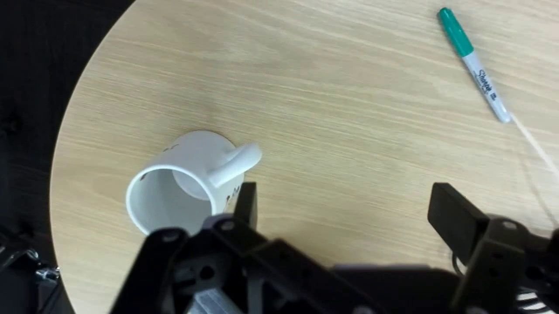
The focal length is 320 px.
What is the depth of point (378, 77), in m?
0.346
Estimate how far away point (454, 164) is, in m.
0.370
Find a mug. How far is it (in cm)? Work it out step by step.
Pixel: (199, 150)
Edges: (138, 228), (234, 146)
Span in pixels = √((234 − 138)² + (228 − 146)²) = 126 px
True span ≈ 13.4 cm
Distance from the camera = focal length × true span / span in pixels = 320 × 13.4 / 126 = 34.0 cm
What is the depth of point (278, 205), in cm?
41.2
